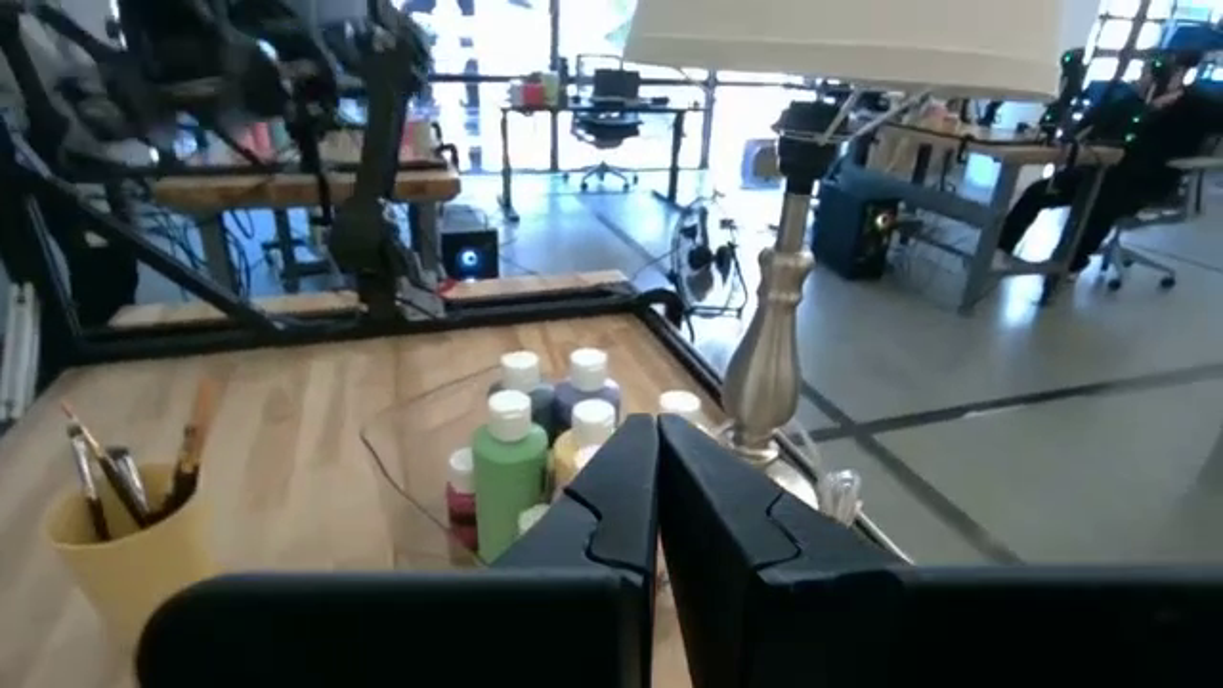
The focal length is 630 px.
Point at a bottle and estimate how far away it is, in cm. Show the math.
Position in the image: (511, 440)
Edges: (474, 476), (543, 476)
Span in pixels = 543 - 474 = 69 px
Physical span ~ 4.4 cm
Distance from the camera = focal length * physical span / span in pixels = 630 * 4.4 / 69 = 40.2 cm
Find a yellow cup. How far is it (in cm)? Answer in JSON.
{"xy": [138, 566], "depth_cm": 36.9}
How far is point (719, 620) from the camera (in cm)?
7.3
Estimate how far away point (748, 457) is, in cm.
49.8
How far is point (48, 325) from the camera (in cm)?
69.8
